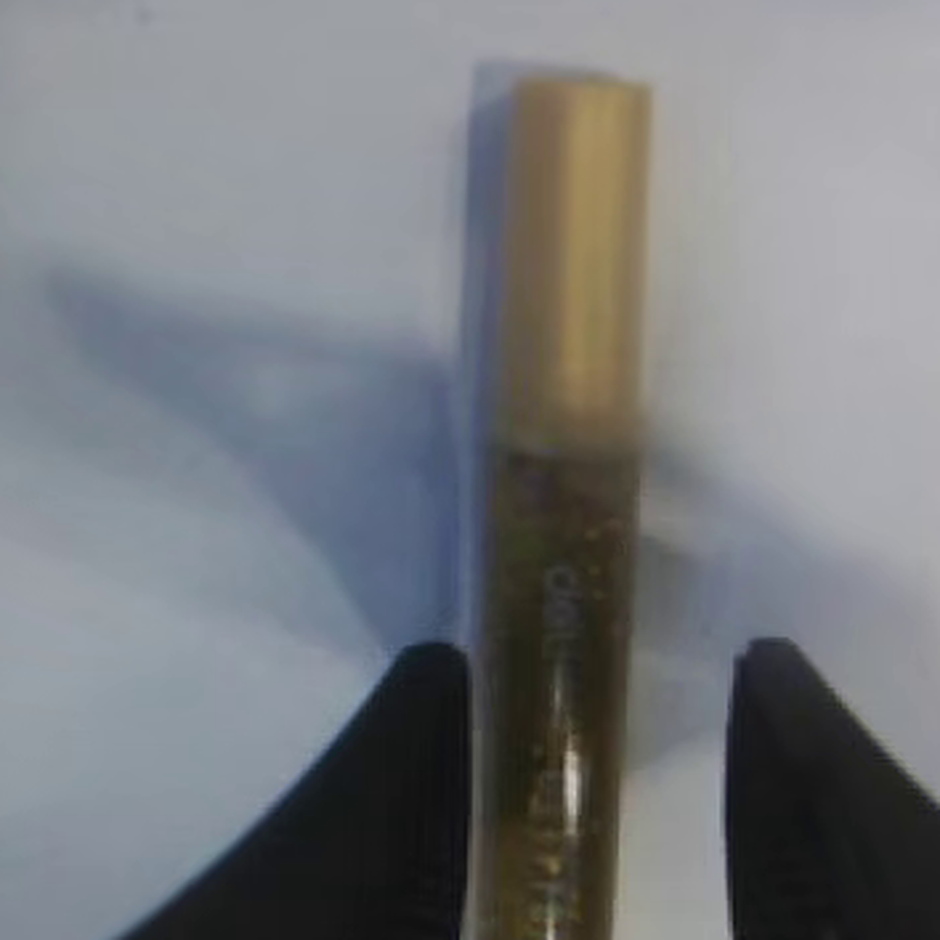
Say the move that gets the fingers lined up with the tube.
0.3 cm to the left; 2.4 cm up.
